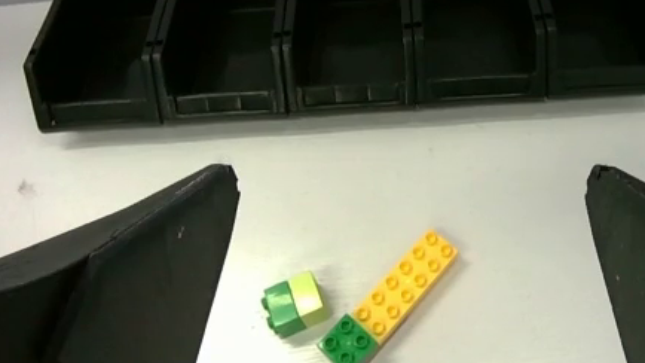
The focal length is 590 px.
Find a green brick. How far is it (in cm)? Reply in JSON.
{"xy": [348, 344], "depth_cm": 42.2}
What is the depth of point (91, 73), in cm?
61.7
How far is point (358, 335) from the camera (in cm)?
42.0
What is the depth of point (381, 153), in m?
0.548
